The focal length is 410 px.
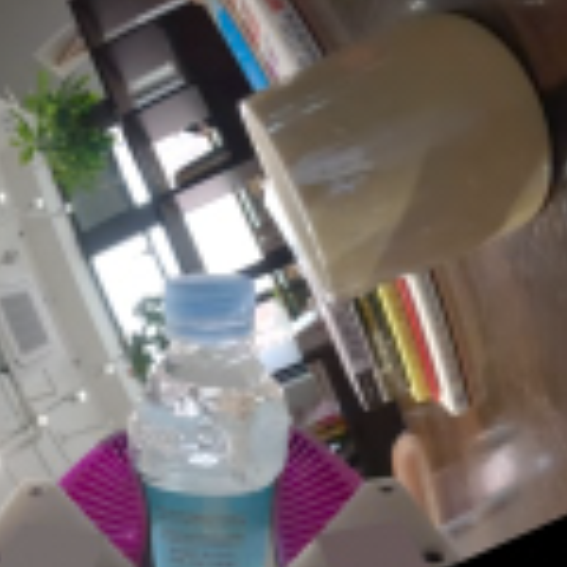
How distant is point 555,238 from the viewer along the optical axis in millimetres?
135

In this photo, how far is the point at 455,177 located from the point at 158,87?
593.4 centimetres

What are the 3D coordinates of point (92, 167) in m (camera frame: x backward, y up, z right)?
(-1.660, 0.521, -0.845)

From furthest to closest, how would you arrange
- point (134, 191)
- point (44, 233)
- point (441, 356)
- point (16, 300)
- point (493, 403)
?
point (134, 191) > point (44, 233) > point (16, 300) > point (441, 356) > point (493, 403)

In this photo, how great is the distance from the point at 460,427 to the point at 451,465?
0.129 m

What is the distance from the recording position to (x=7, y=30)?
2918mm

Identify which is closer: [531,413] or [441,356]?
[531,413]

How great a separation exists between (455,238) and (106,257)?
644.1 centimetres

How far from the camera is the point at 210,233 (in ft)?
19.009

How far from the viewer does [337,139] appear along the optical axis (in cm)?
11.1

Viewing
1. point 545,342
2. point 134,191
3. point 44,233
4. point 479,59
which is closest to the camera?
point 479,59

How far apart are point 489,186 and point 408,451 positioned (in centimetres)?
79.3

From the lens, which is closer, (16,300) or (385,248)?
(385,248)

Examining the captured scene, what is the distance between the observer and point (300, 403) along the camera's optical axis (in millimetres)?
5932

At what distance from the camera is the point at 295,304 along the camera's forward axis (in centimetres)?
582.9

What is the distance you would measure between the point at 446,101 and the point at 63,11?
4.708 m

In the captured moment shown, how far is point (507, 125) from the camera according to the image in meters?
0.111

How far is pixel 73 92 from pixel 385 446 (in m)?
2.031

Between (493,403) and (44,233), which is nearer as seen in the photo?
(493,403)

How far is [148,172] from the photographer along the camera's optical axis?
1489 mm

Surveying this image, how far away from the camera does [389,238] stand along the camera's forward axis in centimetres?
12.2

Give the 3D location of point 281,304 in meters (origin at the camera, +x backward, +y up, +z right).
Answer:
(-5.832, -0.298, -0.025)

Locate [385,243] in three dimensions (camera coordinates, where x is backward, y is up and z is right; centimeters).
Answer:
(-12.3, 1.2, 3.1)
